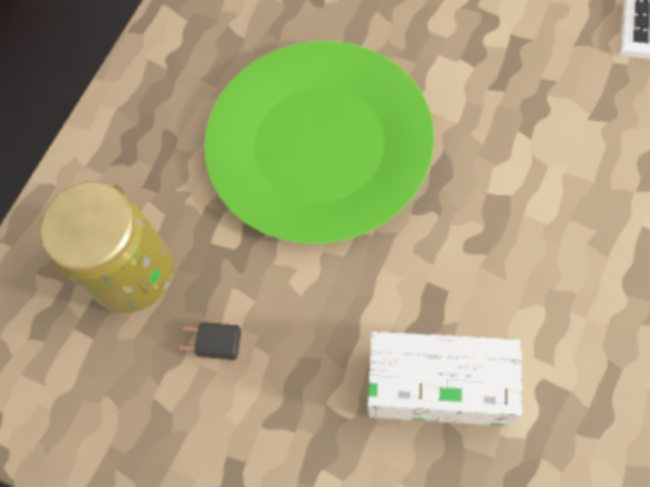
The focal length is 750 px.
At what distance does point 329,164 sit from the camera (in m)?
0.79

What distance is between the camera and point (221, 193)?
76.5 cm

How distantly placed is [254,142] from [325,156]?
0.08 m

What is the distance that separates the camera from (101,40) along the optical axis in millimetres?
1723

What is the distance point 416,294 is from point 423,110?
198 mm

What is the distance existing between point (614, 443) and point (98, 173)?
22.86 inches

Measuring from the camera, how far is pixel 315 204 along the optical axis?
76.9 cm

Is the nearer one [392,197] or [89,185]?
[89,185]

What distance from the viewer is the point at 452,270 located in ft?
2.42

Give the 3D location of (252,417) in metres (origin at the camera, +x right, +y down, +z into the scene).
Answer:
(-0.068, 0.163, 0.699)

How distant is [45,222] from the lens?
641mm

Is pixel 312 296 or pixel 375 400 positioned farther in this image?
pixel 312 296

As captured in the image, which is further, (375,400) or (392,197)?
(392,197)

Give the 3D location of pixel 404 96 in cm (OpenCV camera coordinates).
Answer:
(8.5, -15.7, 79.6)

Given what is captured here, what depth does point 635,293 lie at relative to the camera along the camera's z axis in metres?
0.72

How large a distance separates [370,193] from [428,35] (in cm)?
21.1

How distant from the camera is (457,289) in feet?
2.40
